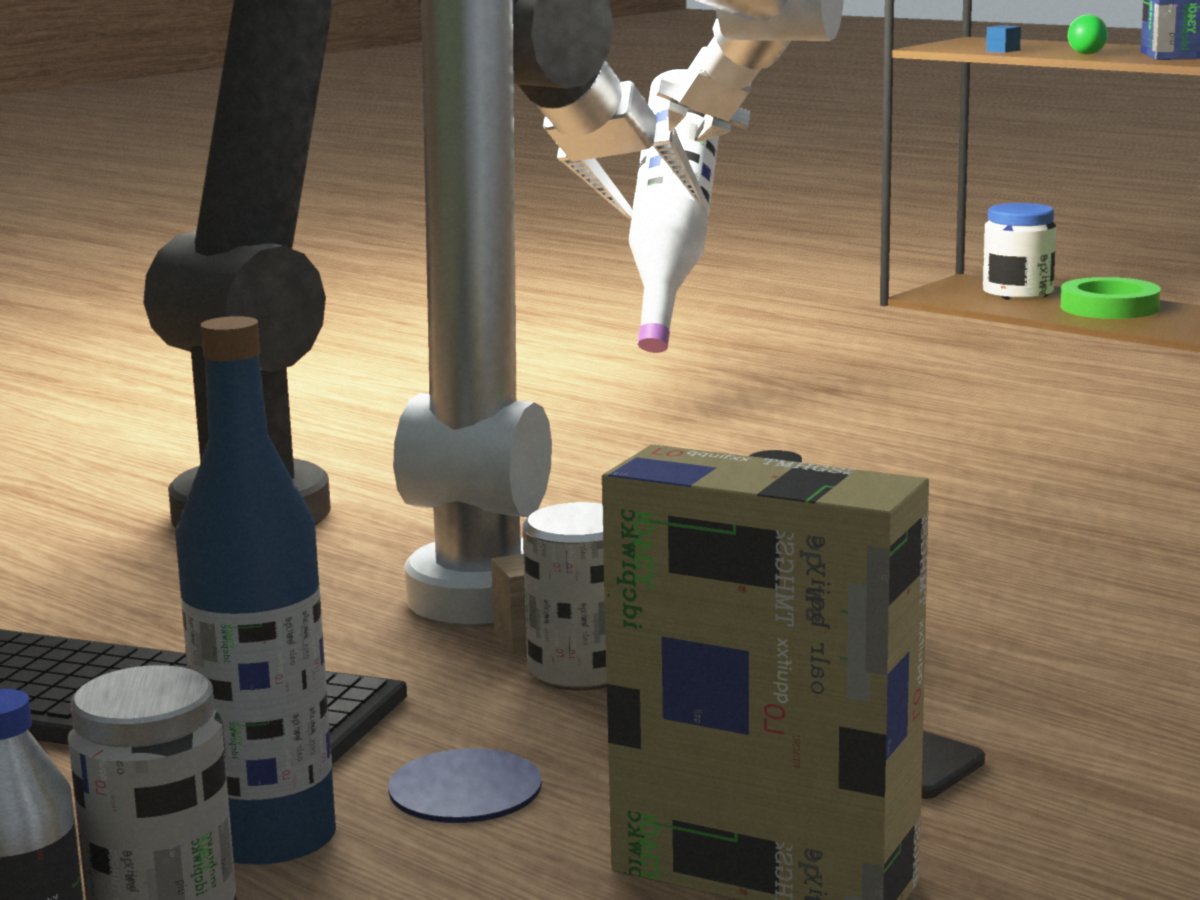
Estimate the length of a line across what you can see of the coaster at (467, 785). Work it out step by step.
Physical span ≈ 9.1 cm
Endpoints: (389, 785), (540, 785)
Span in the image = 540 - 389 = 151 px
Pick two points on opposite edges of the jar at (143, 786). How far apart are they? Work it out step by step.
Physical span ≈ 7.2 cm
Endpoints: (74, 792), (226, 779)
Span in the image = √((226 - 74)² + (792 - 779)²) = 153 px
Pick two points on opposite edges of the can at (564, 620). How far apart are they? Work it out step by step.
Physical span ≈ 12.3 cm
Endpoints: (562, 504), (566, 689)
Span in the image = √((566 - 562)² + (689 - 504)²) = 185 px
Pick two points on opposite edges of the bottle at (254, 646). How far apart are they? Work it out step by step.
Physical span ≈ 30.6 cm
Endpoints: (226, 317), (274, 862)
Span in the image = √((274 - 226)² + (862 - 317)²) = 547 px
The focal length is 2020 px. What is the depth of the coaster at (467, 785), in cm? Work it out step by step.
Depth = focal length × physical span / span in the image = 2020 × 9.1 / 151 = 121.7 cm
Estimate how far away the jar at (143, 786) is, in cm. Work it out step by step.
Depth = focal length × physical span / span in the image = 2020 × 7.2 / 153 = 95.1 cm
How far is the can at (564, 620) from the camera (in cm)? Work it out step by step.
Depth = focal length × physical span / span in the image = 2020 × 12.3 / 185 = 134.3 cm
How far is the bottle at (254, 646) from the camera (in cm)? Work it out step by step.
Depth = focal length × physical span / span in the image = 2020 × 30.6 / 547 = 113.0 cm
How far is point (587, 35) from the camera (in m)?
1.763
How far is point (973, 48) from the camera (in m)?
2.320
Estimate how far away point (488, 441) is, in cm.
142.9
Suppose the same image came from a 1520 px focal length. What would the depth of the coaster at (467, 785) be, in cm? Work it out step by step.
Depth = focal length × physical span / span in the image = 1520 × 9.1 / 151 = 91.6 cm
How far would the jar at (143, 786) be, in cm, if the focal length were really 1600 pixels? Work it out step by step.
Depth = focal length × physical span / span in the image = 1600 × 7.2 / 153 = 75.3 cm
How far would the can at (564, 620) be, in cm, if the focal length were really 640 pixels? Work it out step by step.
Depth = focal length × physical span / span in the image = 640 × 12.3 / 185 = 42.6 cm
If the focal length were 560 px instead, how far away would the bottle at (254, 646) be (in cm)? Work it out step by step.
Depth = focal length × physical span / span in the image = 560 × 30.6 / 547 = 31.3 cm
